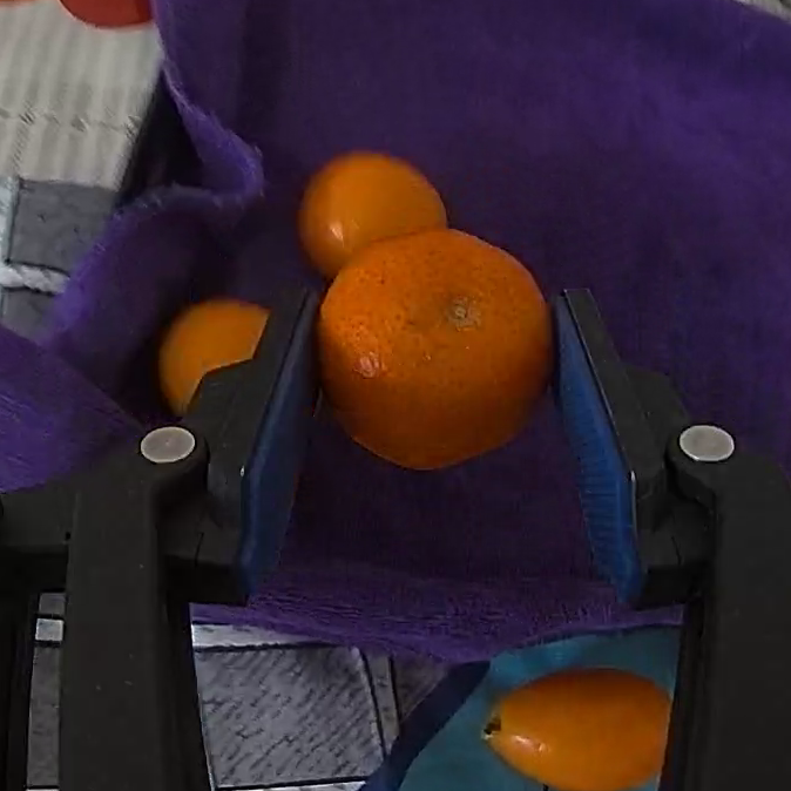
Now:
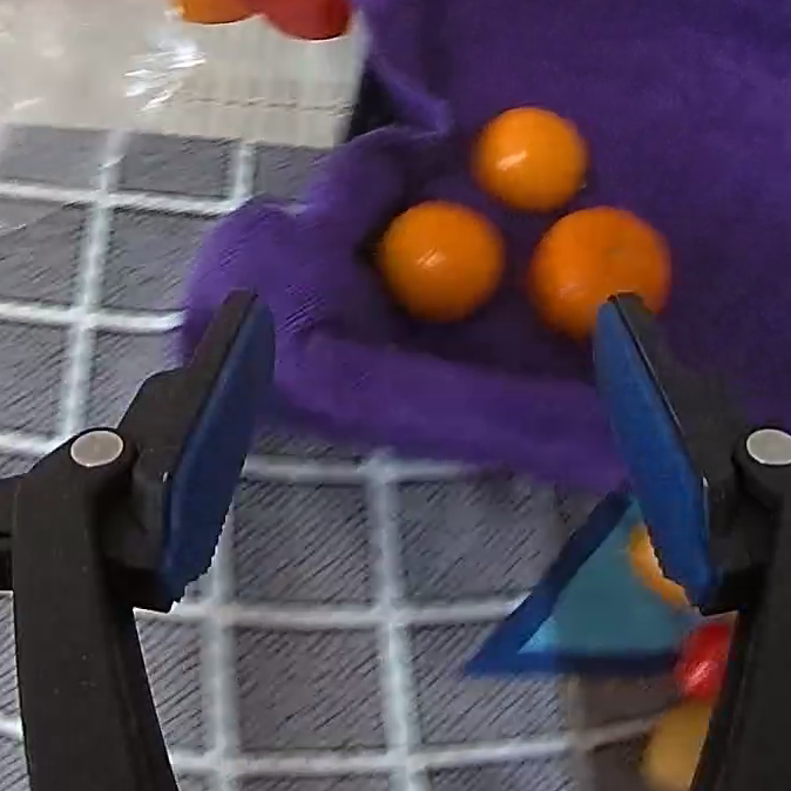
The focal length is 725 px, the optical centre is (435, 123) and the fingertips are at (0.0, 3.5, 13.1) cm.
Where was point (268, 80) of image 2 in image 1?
[52, 84]
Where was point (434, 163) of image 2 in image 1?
[245, 223]
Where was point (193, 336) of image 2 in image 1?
out of view
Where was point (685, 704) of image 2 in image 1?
out of view
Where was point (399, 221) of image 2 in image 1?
[181, 326]
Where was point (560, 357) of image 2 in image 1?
[404, 504]
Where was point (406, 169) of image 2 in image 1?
[202, 239]
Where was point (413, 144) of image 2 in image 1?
[212, 210]
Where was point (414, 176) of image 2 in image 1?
[215, 245]
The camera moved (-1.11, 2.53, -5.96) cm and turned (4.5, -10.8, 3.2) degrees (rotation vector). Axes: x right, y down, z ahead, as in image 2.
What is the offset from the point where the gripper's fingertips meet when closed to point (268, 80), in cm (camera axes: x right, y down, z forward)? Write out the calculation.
In image 1: (52, 84)
Lens distortion: large, but it mostly cancels out here
Without the rotation = (52, 84) rotated by (-4.5, 10.8, -3.2) degrees = (213, 158)
Parallax in y = 158 - 80 = 78 px
Pixels from centre = 158 - 123 = 35 px
Depth = (focal length * move down - pixels from centre * move ahead) / parallax = (725 * 2.53 - 35 * (-5.96)) / 78 = (1834.25 - (-208.6)) / 78 = 2042.85 / 78 = 26.2 cm
Right of the camera ~ -6.2 cm
Down from the camera ~ -1.6 cm
Offset = (right, down, depth) - fingertips = (-6.2, -1.6, 26.2) - (0.0, 3.5, 13.1) = (-6.2, -5.1, 13.1) cm
Would closing now pinch that exact spot? no
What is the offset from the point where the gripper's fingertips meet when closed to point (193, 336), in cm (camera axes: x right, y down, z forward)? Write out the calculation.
In image 1: out of view, so can't triangulate
Depth by eye ~ 16.5 cm
Right of the camera ~ -5.9 cm
Down from the camera ~ 5.2 cm
Offset = (right, down, depth) - fingertips = (-5.9, 5.2, 16.5) - (0.0, 3.5, 13.1) = (-5.9, 1.7, 3.4) cm
Would closing now pinch that exact spot? no
